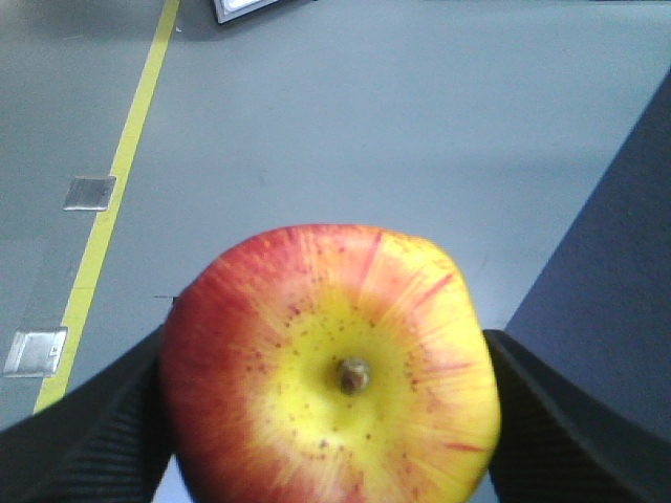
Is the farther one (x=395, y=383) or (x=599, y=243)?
(x=599, y=243)

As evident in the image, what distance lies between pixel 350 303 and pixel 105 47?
75.32 inches

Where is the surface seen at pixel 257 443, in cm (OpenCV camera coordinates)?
(-1.4, 3.8, 9.5)

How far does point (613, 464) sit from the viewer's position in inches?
3.03

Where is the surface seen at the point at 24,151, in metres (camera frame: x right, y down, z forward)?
(-0.884, -0.239, 1.488)

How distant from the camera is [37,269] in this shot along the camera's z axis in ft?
4.16

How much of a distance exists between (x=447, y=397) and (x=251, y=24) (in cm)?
187.2

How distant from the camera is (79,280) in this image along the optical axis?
125.2 cm

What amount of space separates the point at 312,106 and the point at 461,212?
1.833 feet

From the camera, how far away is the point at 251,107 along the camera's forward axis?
1561 mm

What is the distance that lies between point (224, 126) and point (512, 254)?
34.50 inches

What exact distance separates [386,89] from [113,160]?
823 mm

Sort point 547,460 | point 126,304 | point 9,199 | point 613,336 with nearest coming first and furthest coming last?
point 547,460
point 613,336
point 126,304
point 9,199

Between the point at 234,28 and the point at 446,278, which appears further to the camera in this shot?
the point at 234,28

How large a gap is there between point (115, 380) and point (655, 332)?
1.935ft

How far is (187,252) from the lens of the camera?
4.218 feet

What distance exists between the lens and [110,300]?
47.99 inches

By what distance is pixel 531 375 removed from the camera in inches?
4.03

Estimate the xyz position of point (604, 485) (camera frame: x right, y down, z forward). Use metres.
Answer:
(0.039, 0.037, 0.076)

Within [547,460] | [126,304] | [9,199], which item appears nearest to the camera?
[547,460]

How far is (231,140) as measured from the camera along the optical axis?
1488 millimetres

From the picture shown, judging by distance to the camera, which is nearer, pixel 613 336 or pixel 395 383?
pixel 395 383

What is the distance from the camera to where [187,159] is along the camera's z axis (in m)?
1.45
